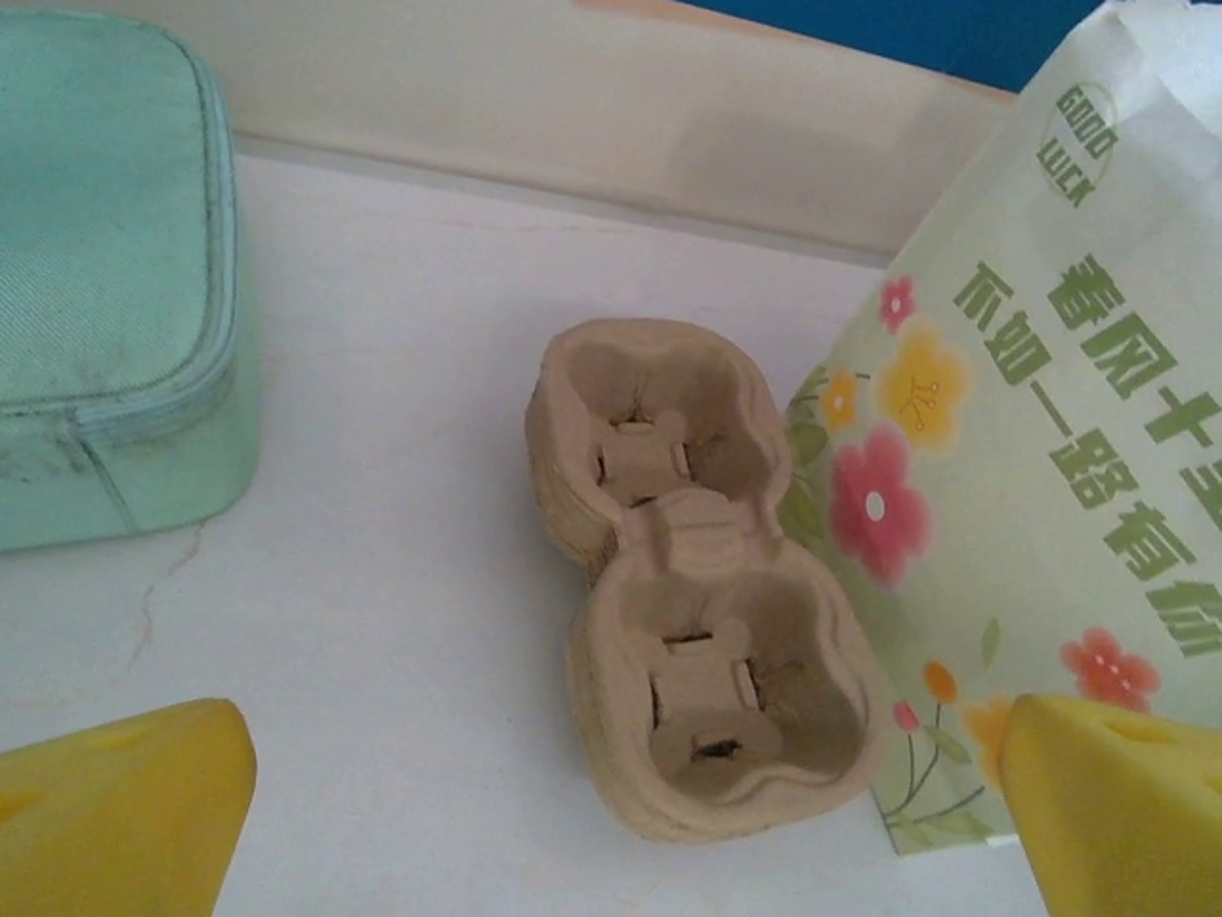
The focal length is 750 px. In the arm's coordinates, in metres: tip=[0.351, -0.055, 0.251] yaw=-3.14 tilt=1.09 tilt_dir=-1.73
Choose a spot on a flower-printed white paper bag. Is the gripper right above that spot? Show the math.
Flower-printed white paper bag: pixel (1007, 430)
Where the gripper would land: (439, 902)
Offset right in the picture: about 0.154 m
Offset up in the picture: about 0.127 m
Picture right, in the arm's axes = (cos(yaw), sin(yaw)) = (cos(-3.14), sin(-3.14)) = (-1.000, -0.002)
Picture up, in the arm's axes = (-sin(yaw), cos(yaw)) = (0.002, -1.000)
Move = offset right * picture right + offset up * picture up = 0.154 * (-1.000, -0.002) + 0.127 * (0.002, -1.000) = (-0.154, -0.127) m
New position = tip + move = (0.351, -0.055) + (-0.154, -0.127) = (0.197, -0.182) m
Length of the move = sqrt((-0.154)^2 + (-0.127)^2) = 0.200 m
Lined up (within 0.02 m)? 0.200 >= 0.02, so no
